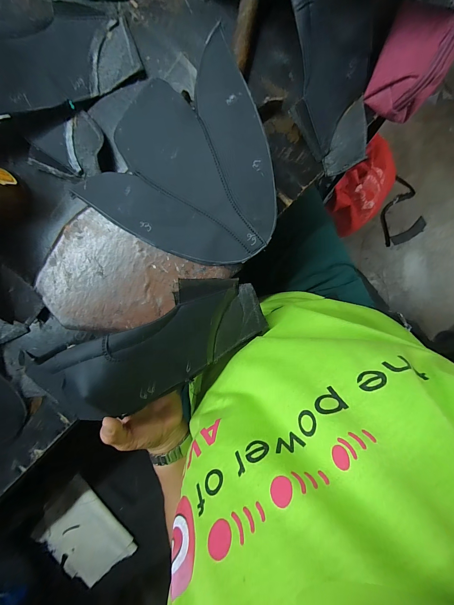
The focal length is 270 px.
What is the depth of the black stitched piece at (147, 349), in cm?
28.1
